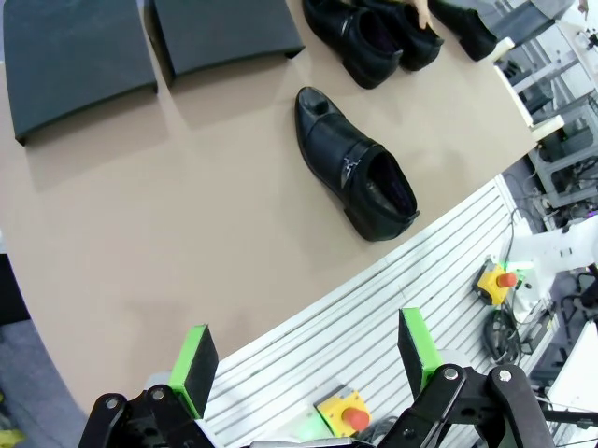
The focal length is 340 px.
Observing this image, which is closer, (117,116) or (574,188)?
(117,116)

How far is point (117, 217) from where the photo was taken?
407 mm

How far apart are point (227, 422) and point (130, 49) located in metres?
0.615

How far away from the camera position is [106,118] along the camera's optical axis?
423 millimetres

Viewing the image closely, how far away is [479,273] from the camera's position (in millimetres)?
787

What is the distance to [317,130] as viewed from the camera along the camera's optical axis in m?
0.489

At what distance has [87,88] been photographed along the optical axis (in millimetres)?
357

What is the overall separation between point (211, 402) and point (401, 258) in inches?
18.94

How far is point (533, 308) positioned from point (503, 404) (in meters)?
0.986

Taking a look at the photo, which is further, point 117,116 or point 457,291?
point 457,291

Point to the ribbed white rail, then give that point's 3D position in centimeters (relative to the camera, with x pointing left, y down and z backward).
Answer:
[374,317], at (-15.0, 17.8, -66.2)

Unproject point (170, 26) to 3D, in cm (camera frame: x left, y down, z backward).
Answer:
(18.5, -29.0, -39.9)

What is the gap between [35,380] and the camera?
0.904 meters

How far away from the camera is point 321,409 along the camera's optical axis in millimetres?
549

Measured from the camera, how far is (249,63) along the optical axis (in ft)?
1.711

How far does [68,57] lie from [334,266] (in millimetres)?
491

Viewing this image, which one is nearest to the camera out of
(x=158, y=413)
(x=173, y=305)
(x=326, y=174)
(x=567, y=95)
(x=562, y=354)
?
(x=158, y=413)

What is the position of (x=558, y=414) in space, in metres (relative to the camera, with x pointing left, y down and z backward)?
(-0.468, 0.336, -0.417)
